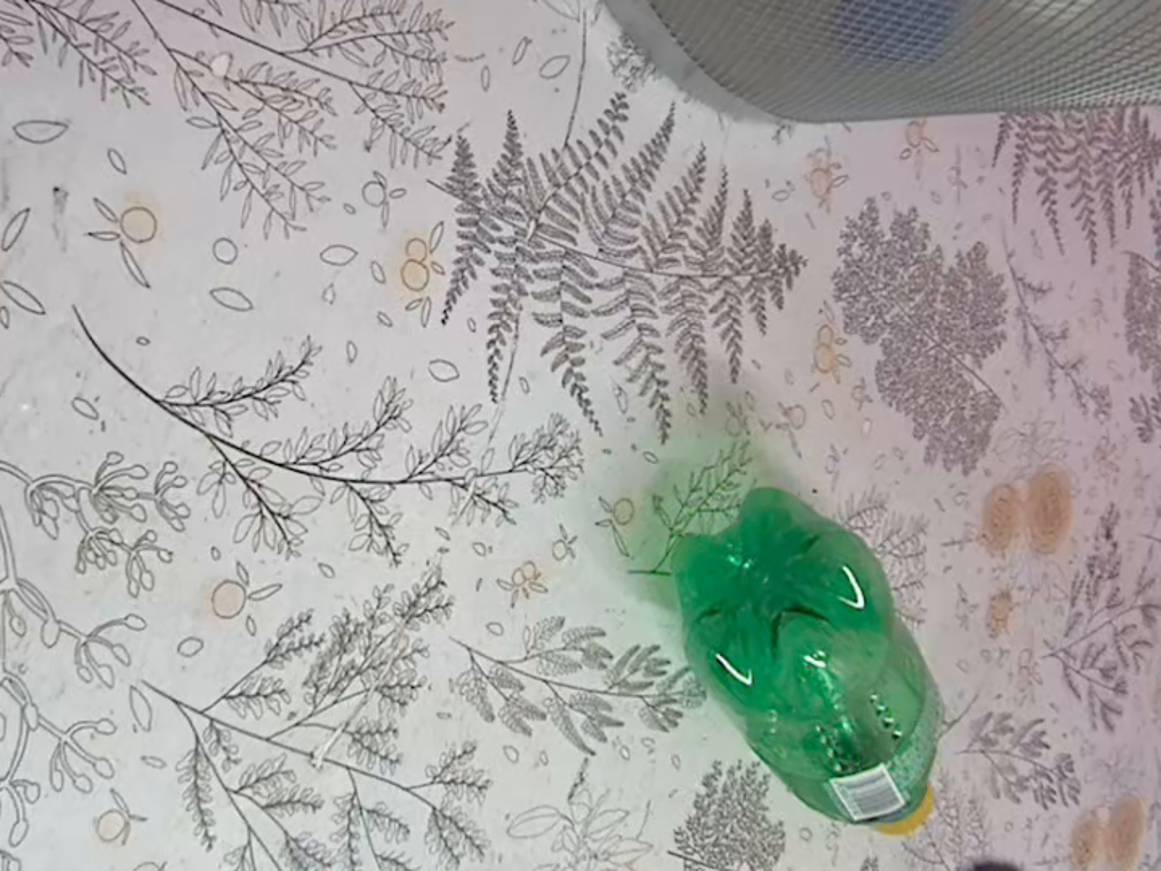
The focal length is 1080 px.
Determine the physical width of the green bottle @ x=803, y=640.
I'd say 5.3 cm.
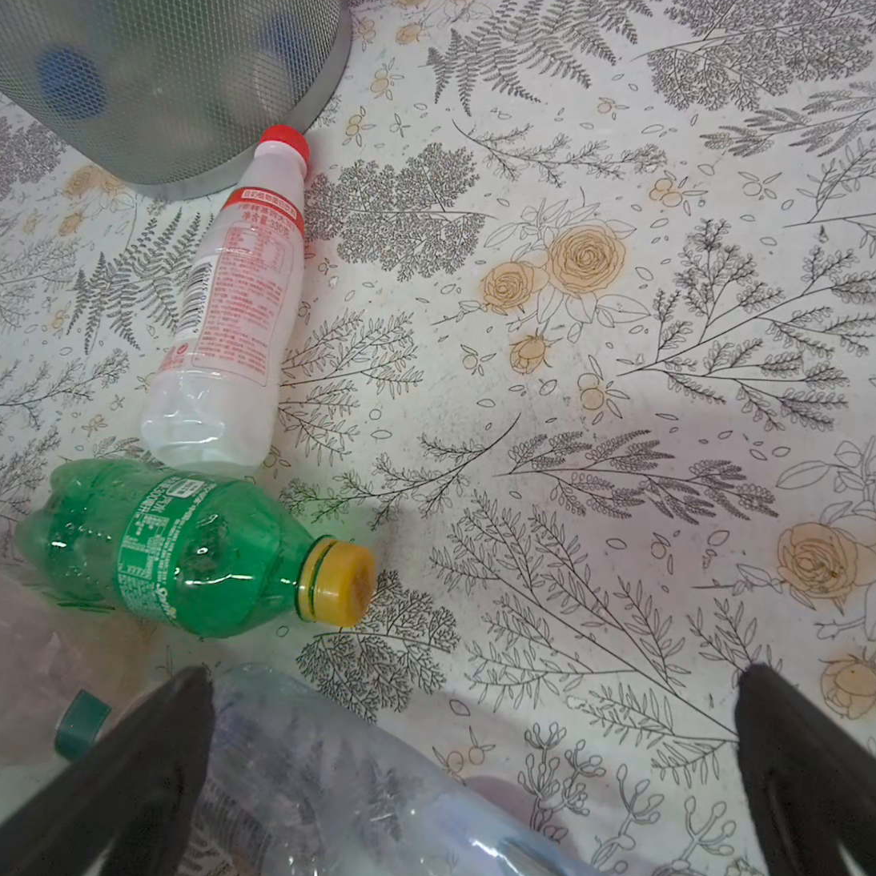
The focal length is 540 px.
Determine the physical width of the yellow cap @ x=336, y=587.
I'd say 2.9 cm.
